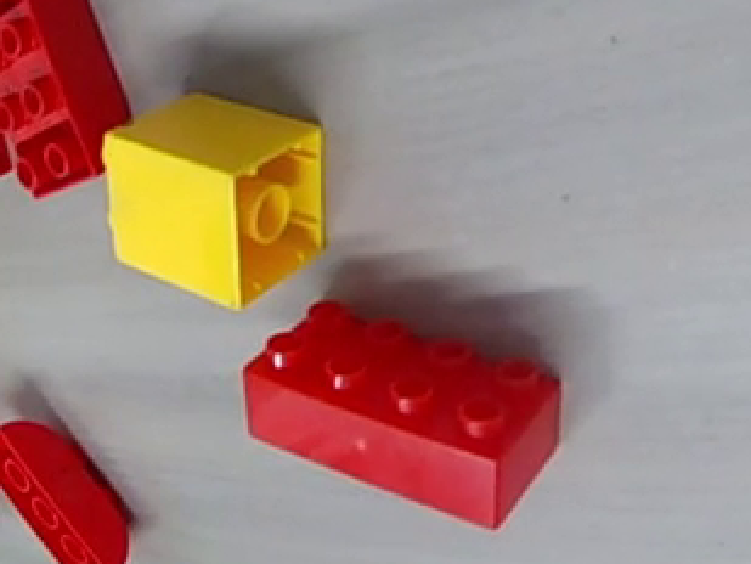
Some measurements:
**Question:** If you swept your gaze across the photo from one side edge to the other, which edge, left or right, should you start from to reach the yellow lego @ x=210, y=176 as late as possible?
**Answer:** right

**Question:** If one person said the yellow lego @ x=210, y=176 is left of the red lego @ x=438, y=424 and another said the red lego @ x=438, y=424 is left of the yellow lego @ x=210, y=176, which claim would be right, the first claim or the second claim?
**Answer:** the first claim

